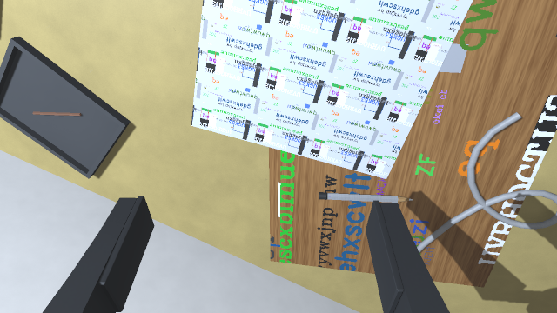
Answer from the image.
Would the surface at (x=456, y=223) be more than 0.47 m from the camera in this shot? no
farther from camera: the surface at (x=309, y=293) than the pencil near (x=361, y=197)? yes
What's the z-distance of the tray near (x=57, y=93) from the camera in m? 0.362
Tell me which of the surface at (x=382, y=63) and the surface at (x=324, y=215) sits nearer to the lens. surface at (x=382, y=63)
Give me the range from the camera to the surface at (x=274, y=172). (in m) 0.373
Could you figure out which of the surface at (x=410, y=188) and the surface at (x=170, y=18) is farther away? surface at (x=410, y=188)
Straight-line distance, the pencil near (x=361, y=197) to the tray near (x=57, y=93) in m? 0.339
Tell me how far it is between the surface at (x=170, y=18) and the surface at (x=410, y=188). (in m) 0.285
